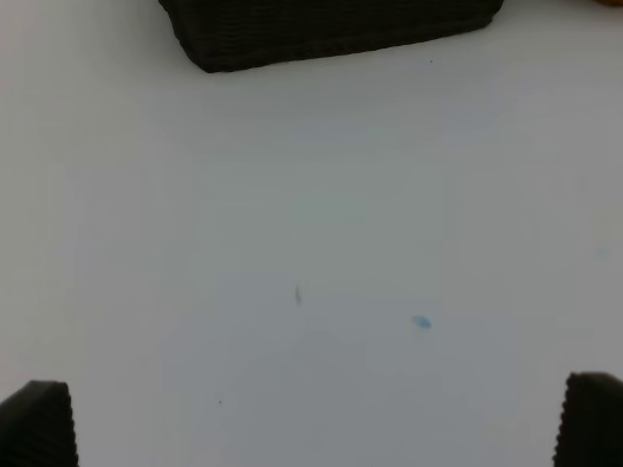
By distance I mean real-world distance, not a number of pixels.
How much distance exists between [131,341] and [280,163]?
0.467 feet

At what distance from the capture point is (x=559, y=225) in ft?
1.338

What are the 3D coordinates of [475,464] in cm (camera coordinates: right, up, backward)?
(7.1, -10.0, -32.1)

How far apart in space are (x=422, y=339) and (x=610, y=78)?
0.801 feet

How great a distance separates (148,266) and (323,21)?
0.641 feet

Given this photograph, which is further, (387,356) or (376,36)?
(376,36)

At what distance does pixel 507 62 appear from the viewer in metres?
0.494

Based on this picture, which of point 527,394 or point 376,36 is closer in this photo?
point 527,394

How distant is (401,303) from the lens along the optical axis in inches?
14.69

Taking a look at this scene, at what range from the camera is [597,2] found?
1.745 ft

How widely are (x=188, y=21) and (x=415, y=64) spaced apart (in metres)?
0.158

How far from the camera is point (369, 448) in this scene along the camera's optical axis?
0.324 meters

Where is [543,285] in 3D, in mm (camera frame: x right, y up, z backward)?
(121, -27, -382)

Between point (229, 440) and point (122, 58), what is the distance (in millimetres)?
286

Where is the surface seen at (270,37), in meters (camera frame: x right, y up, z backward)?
(-0.027, 0.127, -0.461)

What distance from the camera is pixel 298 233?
401 mm

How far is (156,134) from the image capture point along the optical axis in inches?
17.62

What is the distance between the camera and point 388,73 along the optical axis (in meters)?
0.486

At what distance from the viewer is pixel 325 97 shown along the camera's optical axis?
1.546 feet

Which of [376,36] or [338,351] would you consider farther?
[376,36]

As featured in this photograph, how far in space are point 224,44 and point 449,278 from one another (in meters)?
0.208
